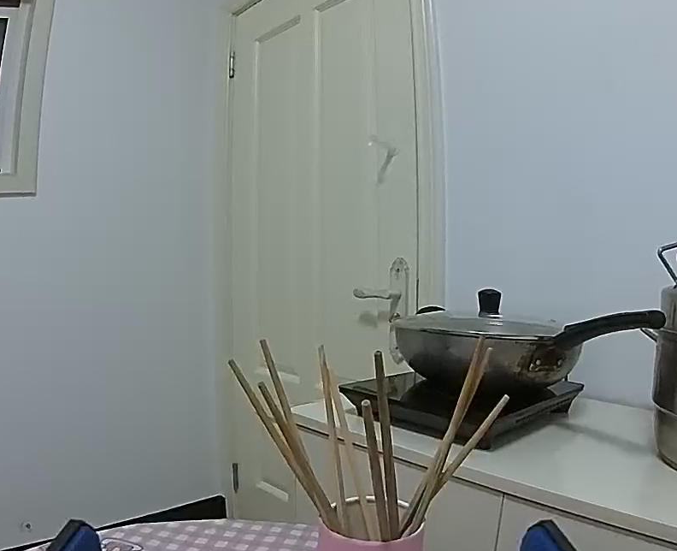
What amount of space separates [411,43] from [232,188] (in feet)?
2.674

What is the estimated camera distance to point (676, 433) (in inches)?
20.54

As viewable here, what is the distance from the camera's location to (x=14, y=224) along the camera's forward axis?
1.374 m

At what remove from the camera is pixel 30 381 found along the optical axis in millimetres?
1389

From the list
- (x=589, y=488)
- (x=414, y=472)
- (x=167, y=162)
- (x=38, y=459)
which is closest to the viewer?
(x=589, y=488)

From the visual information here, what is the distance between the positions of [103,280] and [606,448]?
1.460 metres

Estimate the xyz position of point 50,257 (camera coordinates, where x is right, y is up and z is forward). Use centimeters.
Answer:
(-86.3, 8.8, 144.9)

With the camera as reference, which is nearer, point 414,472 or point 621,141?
point 414,472

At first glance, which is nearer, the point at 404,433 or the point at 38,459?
the point at 404,433

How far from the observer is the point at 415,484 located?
1.980ft

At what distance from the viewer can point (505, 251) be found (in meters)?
1.029

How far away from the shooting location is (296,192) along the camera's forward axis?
150.6cm

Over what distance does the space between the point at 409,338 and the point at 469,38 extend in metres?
0.721

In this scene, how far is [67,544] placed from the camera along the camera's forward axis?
0.280ft

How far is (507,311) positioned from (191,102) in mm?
1311

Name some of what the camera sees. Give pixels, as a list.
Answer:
- lidded wok (487, 346)

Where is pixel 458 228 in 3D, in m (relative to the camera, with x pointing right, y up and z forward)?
(0.254, 0.104, 1.116)

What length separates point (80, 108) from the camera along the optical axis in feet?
4.947
